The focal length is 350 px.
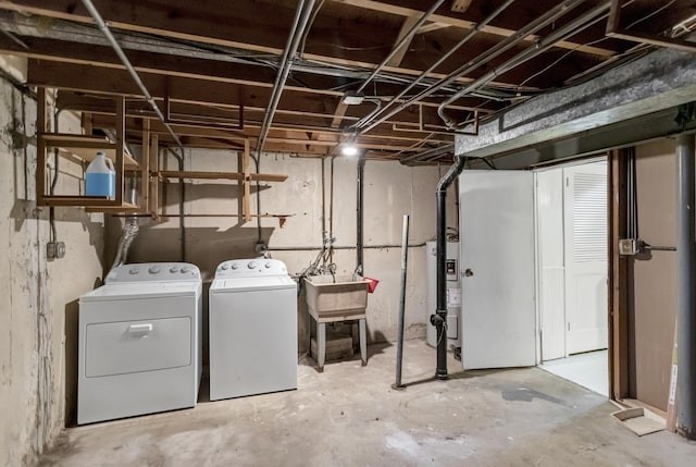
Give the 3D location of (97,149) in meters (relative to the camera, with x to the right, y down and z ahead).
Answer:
(-1.59, -0.53, 2.24)

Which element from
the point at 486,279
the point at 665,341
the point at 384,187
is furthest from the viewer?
the point at 384,187

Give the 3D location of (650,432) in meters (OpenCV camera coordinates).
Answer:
(1.94, 1.28, 2.27)

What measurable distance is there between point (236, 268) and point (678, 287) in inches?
134

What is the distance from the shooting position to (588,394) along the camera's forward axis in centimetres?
283

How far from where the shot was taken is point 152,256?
135 inches

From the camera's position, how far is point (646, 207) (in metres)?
2.55

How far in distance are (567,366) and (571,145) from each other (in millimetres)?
2092

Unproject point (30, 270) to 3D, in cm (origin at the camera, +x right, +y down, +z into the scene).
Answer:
(-182, 21, 203)

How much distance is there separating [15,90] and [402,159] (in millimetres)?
3355

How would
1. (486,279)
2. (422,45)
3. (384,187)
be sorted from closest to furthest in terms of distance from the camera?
1. (422,45)
2. (486,279)
3. (384,187)

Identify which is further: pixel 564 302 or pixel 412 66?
pixel 564 302

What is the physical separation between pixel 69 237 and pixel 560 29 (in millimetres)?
3120

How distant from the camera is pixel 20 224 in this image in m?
1.94

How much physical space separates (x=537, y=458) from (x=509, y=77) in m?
2.25

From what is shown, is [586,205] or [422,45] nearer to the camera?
[422,45]

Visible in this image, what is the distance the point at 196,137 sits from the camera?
10.9 ft

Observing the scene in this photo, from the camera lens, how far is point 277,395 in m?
2.89

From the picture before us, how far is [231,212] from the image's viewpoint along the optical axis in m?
3.68

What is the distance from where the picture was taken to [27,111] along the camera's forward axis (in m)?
2.03

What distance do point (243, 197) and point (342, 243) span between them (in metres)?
1.22

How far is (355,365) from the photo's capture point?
3.52m

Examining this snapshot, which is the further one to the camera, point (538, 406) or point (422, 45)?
point (538, 406)
